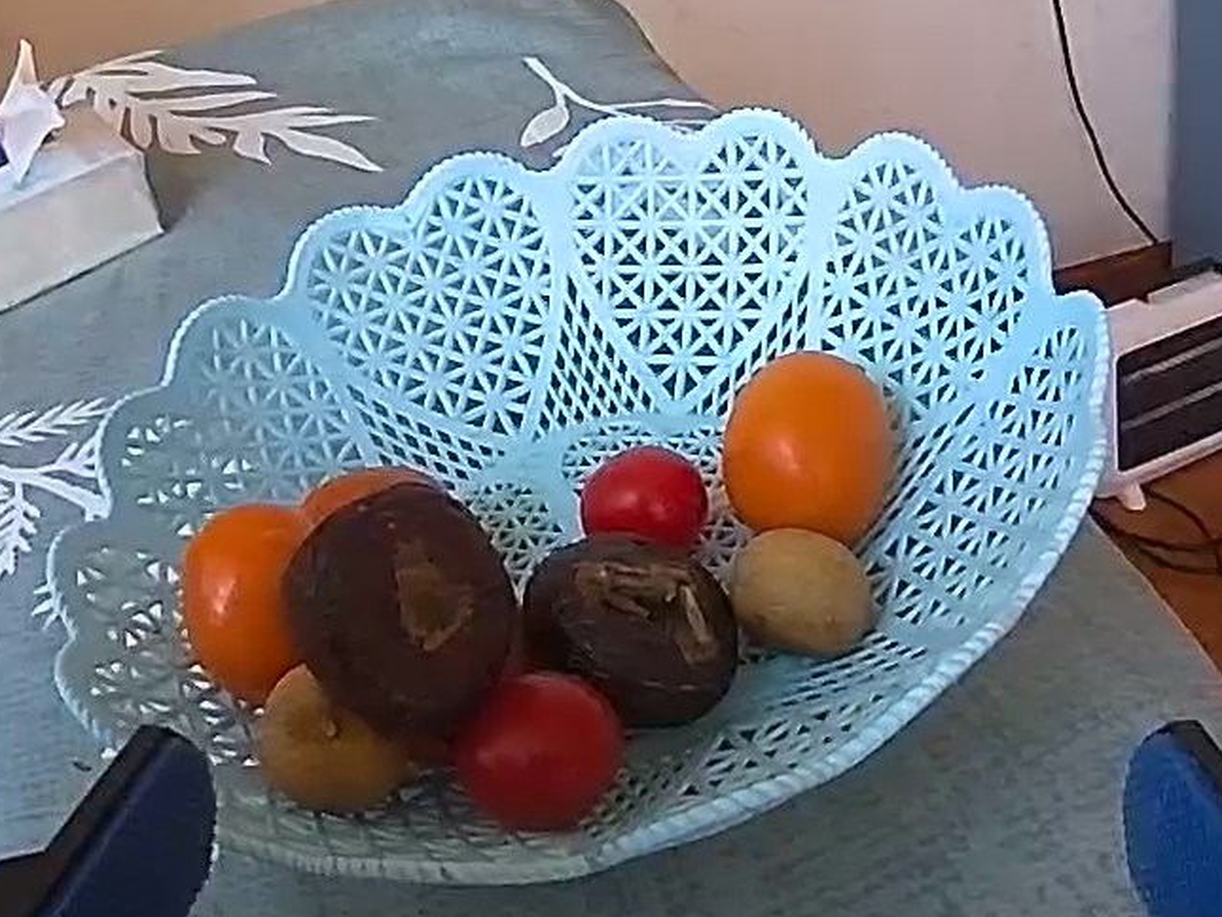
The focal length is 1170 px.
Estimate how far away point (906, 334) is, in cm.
26.6
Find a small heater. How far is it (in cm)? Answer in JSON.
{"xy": [1192, 349], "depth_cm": 124.7}
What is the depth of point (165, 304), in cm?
40.6
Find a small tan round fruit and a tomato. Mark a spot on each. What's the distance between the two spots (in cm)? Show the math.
Small tan round fruit: pixel (802, 597), depth ≈ 21.5 cm
Tomato: pixel (539, 751), depth ≈ 18.7 cm
Difference in the image plane ≈ 5.1 cm
Depth difference = 21.5 − 18.7 = 2.8 cm
Straight-line distance = √(difference in the image plane² + depth difference²) = √(5.1² + 2.8²) = 5.8 cm
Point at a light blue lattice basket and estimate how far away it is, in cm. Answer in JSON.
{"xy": [485, 332], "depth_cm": 31.1}
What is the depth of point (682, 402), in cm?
29.9
